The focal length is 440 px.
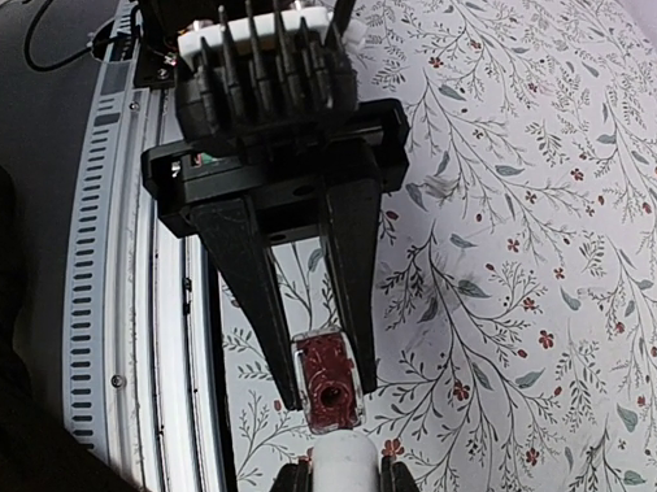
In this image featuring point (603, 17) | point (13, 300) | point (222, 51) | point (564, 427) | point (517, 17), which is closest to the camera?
point (222, 51)

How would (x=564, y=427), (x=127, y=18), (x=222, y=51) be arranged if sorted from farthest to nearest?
(x=127, y=18) > (x=564, y=427) > (x=222, y=51)

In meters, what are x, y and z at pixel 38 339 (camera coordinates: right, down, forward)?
(-0.249, 0.079, 0.318)

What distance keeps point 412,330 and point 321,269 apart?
9.0 centimetres

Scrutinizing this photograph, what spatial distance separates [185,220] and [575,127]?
479 millimetres

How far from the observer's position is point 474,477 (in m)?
0.306

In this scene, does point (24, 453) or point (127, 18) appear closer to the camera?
point (24, 453)

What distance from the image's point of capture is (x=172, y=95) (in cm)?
42.8

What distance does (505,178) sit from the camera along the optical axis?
0.420 metres

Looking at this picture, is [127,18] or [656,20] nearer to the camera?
[127,18]

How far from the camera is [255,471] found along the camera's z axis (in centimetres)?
29.8

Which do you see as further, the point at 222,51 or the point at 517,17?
the point at 517,17

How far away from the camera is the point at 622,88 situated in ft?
1.671

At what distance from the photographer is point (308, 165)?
14.7cm

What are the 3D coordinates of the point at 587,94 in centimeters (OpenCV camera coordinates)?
(34.0, -20.2, 49.1)

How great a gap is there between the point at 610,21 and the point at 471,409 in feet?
2.248

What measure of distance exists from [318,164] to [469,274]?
26.5 cm

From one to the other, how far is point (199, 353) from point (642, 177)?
0.527 metres

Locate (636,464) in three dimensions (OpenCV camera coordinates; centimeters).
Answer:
(29.0, 20.5, 31.1)

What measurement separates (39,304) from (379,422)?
305 mm

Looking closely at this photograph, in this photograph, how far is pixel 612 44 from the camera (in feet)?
1.814

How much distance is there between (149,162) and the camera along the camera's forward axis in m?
0.150

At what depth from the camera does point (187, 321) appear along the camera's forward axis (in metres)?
0.339
